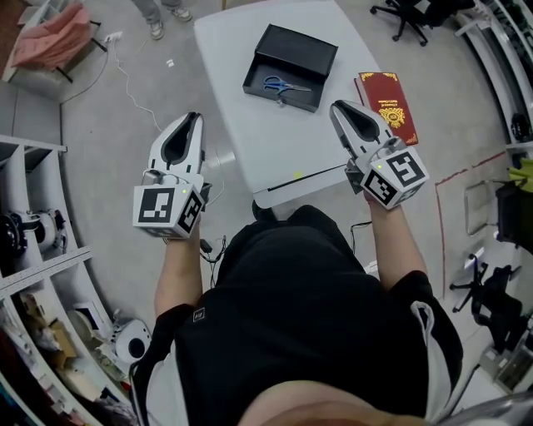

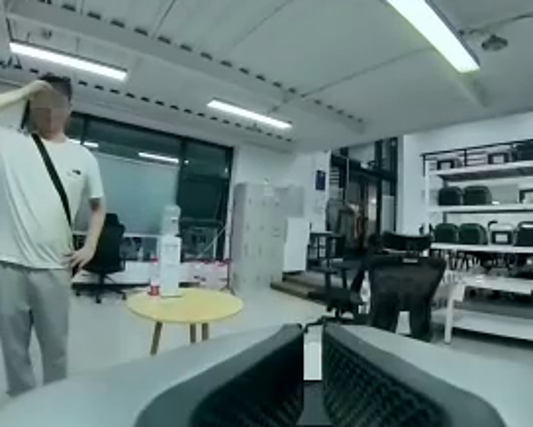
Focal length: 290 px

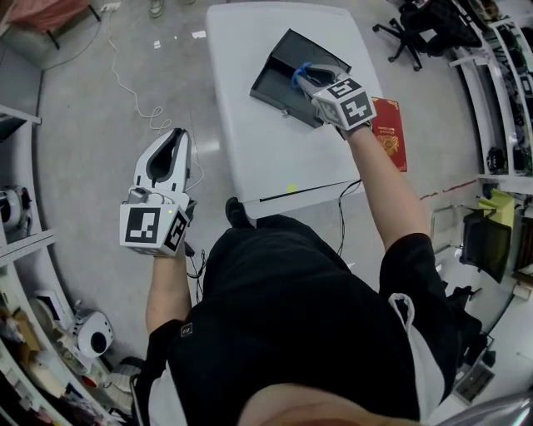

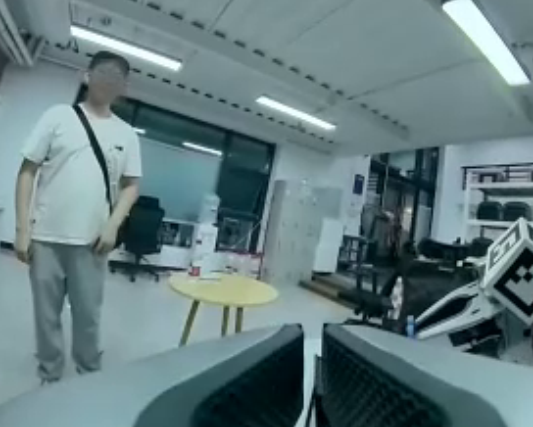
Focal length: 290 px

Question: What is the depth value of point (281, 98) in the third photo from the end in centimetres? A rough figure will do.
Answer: 362

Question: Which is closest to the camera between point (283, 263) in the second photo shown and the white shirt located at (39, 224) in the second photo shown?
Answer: white shirt located at (39, 224) in the second photo shown

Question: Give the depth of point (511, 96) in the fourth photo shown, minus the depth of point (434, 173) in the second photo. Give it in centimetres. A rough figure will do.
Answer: -96

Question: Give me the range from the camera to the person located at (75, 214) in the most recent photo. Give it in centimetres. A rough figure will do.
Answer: 126

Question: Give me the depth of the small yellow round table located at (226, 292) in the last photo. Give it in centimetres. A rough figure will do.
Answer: 157

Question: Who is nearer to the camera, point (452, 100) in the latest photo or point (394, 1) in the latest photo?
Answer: point (394, 1) in the latest photo

